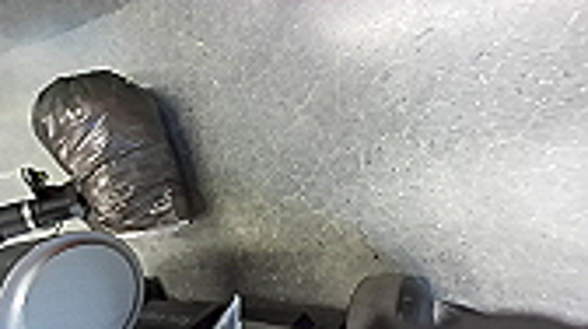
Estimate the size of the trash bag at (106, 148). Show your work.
Physical size: about 26.7 cm
Edges: (80, 74), (136, 229)
Size in pixels = sqrt((136 - 80)^2 + (229 - 74)^2) = 165 px
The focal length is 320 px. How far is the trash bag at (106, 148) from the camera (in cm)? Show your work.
Distance from the camera = focal length * physical size / size in pixels = 320 * 26.7 / 165 = 51.8 cm
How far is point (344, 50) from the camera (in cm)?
41.5
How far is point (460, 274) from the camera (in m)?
0.373
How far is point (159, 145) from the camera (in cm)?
53.4
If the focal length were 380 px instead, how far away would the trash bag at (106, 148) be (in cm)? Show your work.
Distance from the camera = focal length * physical size / size in pixels = 380 * 26.7 / 165 = 61.5 cm
